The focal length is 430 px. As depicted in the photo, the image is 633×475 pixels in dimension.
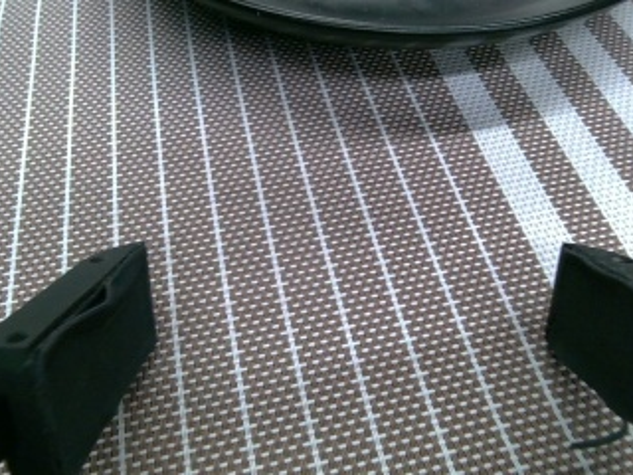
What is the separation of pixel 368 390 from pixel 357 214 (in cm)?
4.4

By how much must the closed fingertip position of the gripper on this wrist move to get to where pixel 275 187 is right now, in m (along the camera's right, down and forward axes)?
(-0.019, -0.021, 0.003)

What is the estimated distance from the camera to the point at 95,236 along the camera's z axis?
10.9 centimetres

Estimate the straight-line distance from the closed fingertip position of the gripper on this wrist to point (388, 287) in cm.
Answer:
1.5

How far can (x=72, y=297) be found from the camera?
6.5 centimetres

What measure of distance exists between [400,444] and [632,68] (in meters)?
0.137

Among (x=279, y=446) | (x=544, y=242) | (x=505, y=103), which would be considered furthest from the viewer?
(x=505, y=103)

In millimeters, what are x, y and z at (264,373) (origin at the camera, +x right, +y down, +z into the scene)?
(-12, 30, 94)

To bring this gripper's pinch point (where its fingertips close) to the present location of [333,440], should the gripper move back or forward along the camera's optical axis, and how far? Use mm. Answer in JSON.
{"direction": "back", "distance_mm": 26}

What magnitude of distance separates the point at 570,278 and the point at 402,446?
4.7 cm

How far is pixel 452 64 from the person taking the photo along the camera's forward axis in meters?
0.138

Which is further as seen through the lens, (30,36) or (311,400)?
(30,36)

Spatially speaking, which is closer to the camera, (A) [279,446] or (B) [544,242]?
(A) [279,446]

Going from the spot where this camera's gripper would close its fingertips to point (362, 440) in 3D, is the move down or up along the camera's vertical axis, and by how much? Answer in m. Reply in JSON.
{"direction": "down", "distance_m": 0.034}

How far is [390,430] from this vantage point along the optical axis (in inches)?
3.50

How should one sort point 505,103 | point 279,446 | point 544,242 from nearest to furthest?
point 279,446 < point 544,242 < point 505,103

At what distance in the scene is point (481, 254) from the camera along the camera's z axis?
0.107 metres

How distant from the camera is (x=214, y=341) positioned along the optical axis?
97 millimetres

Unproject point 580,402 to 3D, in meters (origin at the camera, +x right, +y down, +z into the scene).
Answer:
(0.056, 0.035, 0.091)

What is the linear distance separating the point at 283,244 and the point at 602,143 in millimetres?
96

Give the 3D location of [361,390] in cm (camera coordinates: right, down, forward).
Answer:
(1.0, 3.3, 9.2)

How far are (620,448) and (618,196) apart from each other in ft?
0.208

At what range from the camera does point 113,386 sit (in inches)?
2.84

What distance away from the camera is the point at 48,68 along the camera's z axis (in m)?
0.137

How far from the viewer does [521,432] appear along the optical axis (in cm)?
8.9

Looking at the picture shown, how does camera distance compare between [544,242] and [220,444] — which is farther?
[544,242]

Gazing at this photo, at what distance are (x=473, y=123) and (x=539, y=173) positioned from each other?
2.3cm
